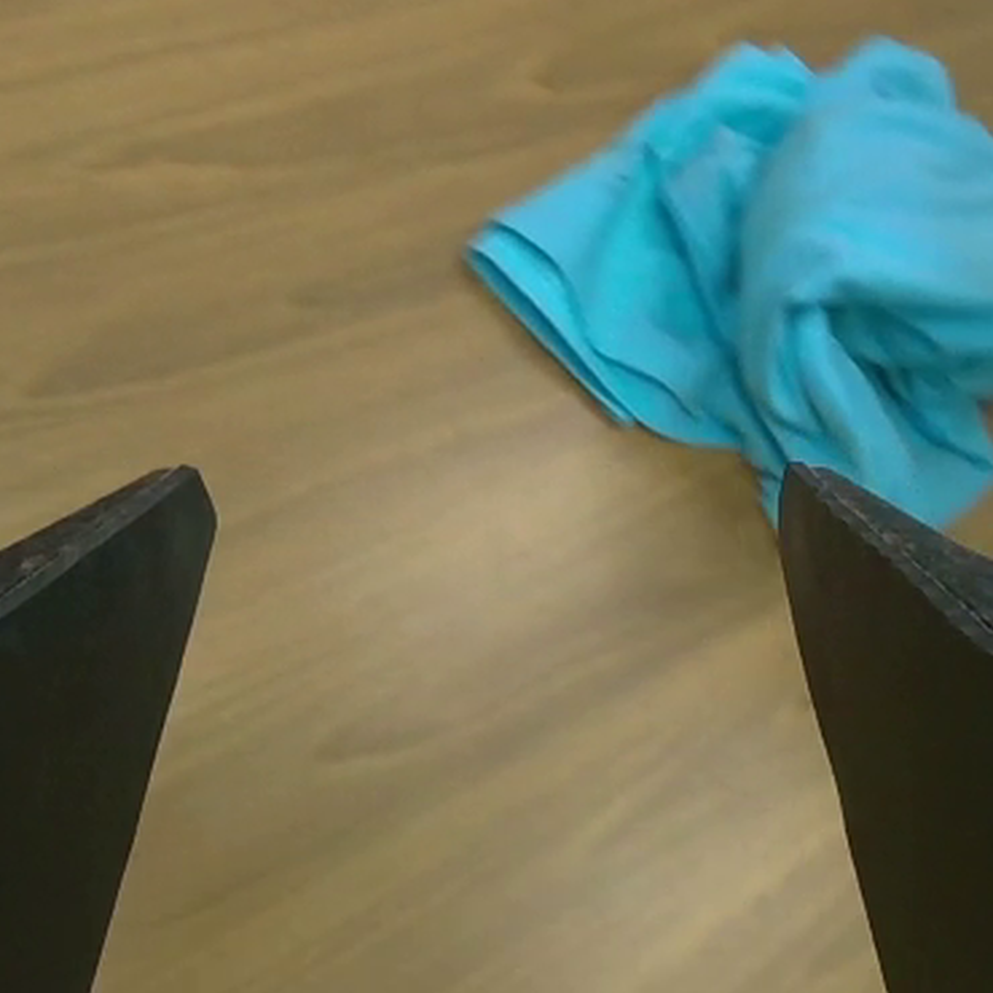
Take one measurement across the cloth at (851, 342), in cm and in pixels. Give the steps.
Real size ~ 21.6 cm
Opposite edges: (655, 104), (978, 496)
Apparent size = sqrt((978 - 655)**2 + (496 - 104)**2) = 508 px
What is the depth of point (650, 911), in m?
0.344
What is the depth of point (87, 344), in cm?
35.1
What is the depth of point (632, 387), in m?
0.412
